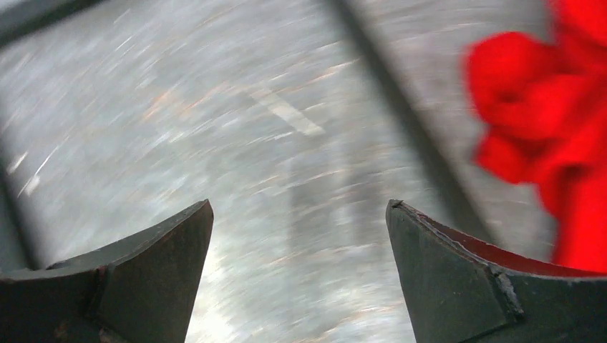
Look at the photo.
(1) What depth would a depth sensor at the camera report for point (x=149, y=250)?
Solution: 8.8 cm.
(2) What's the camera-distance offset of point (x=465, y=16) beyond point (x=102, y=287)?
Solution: 18.9 cm, approximately.
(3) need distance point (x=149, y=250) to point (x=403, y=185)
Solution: About 19.4 cm.
